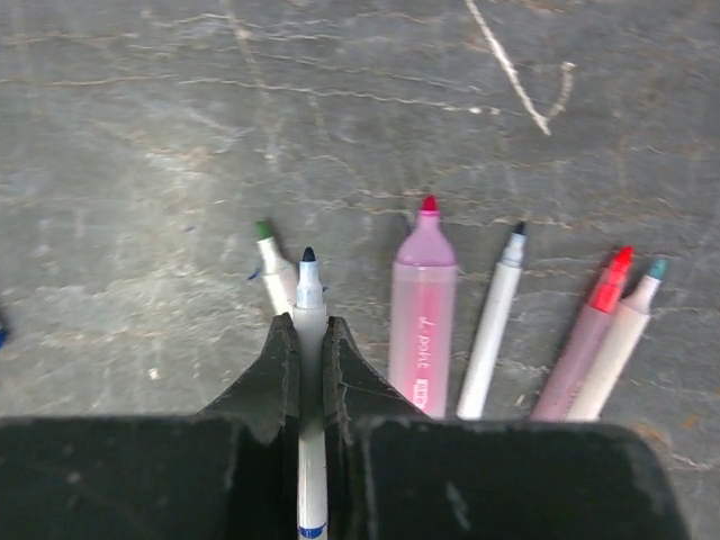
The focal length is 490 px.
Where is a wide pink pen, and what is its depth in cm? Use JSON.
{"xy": [423, 267], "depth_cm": 17.9}
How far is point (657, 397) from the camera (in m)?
0.200
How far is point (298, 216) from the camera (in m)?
0.192
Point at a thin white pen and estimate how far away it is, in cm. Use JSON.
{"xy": [311, 308], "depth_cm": 13.1}
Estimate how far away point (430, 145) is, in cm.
18.1
